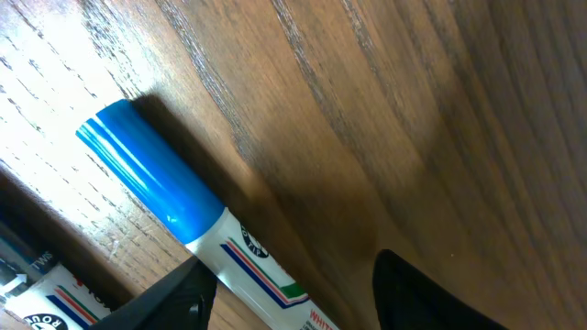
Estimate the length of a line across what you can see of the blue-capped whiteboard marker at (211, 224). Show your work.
True span ~ 1.5 cm
Endpoints: (187, 248), (228, 209)
Apparent span = sqrt((228 - 187)**2 + (248 - 209)**2) = 57 px
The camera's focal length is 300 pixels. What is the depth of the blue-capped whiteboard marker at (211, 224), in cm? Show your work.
Depth = focal length * true span / apparent span = 300 * 1.5 / 57 = 7.9 cm
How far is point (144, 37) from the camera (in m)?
0.07
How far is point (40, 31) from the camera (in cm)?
7.2
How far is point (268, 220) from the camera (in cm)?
9.3
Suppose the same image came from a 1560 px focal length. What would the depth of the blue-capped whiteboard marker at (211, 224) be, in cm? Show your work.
Depth = focal length * true span / apparent span = 1560 * 1.5 / 57 = 41.1 cm
